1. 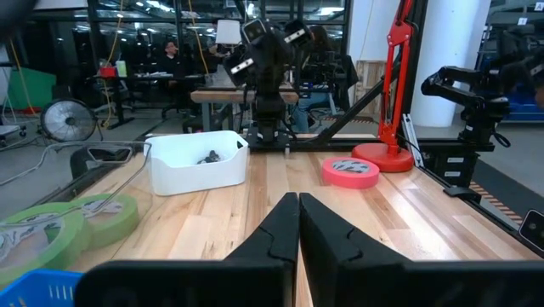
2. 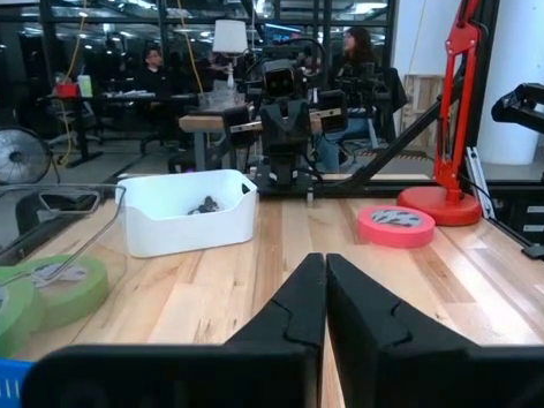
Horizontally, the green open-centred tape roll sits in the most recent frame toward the left.
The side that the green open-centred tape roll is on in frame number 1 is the left.
